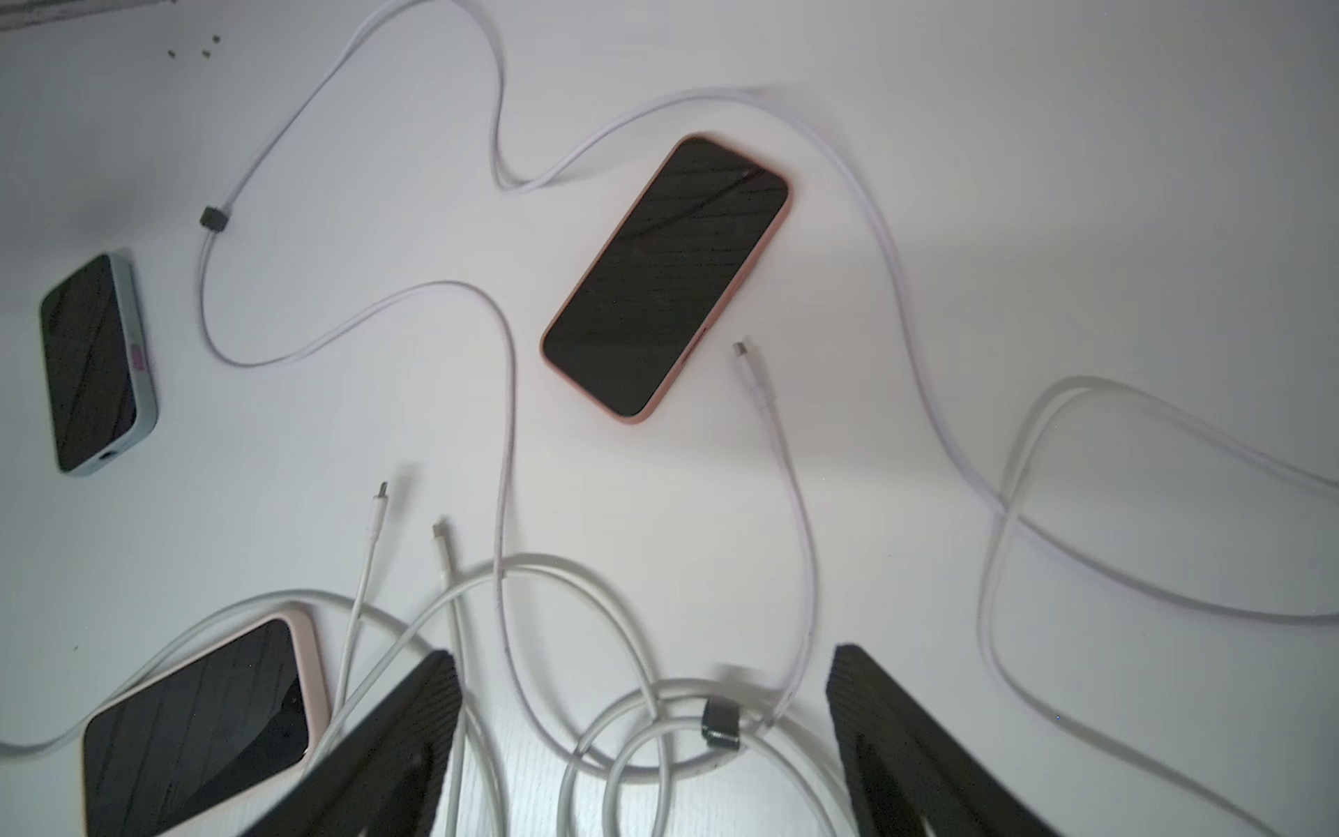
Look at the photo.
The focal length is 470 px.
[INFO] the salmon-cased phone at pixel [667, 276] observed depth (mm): 259
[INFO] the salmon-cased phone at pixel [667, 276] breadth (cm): 7.7
